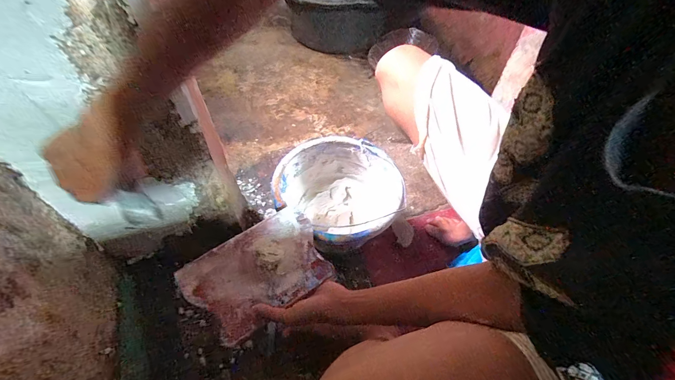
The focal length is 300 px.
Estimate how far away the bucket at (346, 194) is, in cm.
63.4
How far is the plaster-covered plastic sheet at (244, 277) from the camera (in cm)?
45.3
